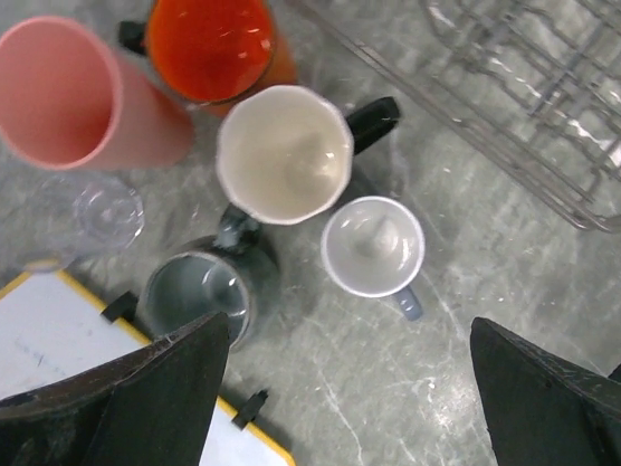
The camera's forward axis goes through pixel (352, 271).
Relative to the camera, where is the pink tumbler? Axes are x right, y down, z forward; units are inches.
(-7.9, -4.7, 11.6)
